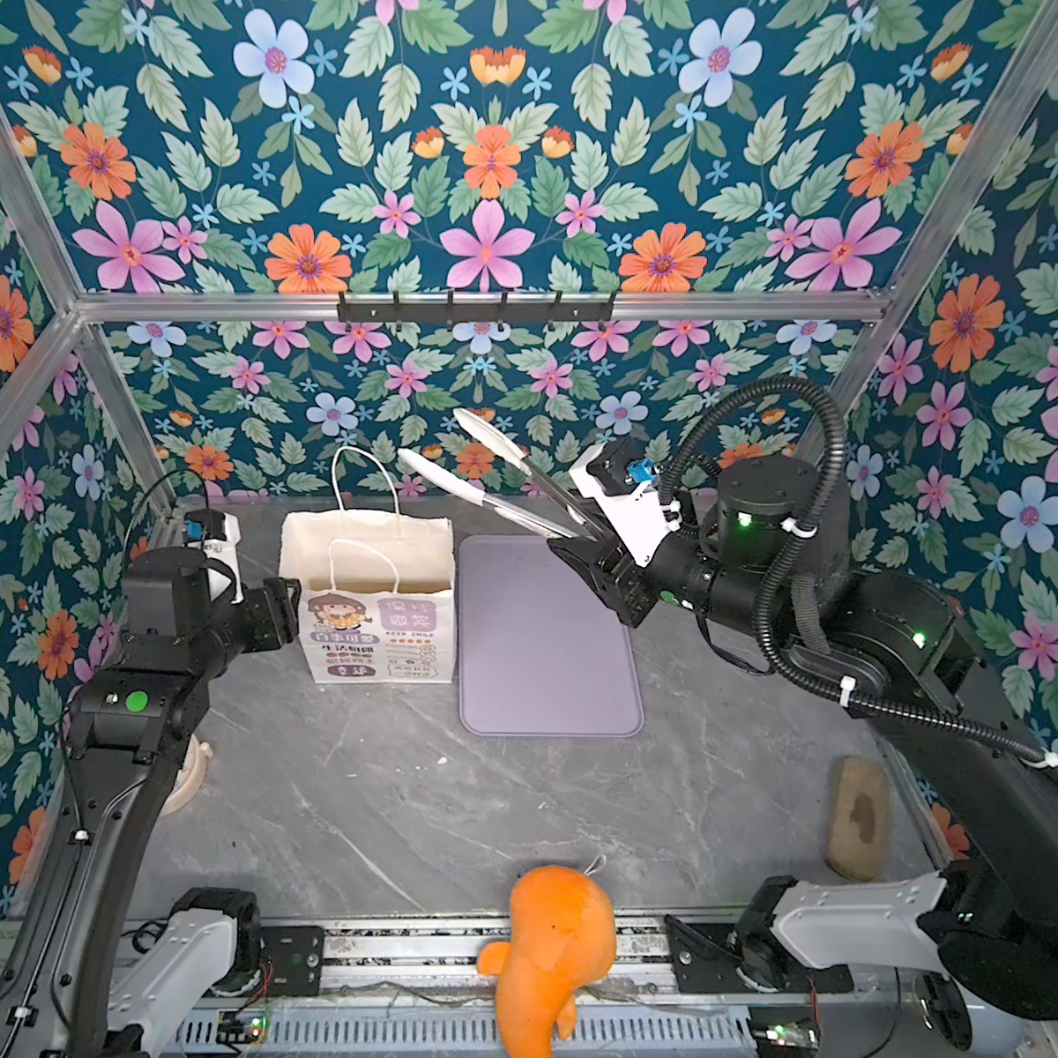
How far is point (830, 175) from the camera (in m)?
0.822
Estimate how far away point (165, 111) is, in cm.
76.6
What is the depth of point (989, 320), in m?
0.798
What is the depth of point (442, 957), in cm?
77.1
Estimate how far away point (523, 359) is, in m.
1.045
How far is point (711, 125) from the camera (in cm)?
78.2
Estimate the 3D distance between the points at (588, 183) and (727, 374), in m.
0.403
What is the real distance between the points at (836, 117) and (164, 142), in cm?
81.0
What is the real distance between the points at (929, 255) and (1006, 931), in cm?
84.0
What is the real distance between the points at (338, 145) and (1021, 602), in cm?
99.3
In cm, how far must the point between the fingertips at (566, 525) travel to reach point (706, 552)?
14.3
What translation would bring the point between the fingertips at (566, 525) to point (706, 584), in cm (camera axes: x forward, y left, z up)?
-12.5, -7.5, -4.8
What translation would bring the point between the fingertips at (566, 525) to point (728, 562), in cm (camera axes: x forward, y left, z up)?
-15.7, -7.6, -3.3
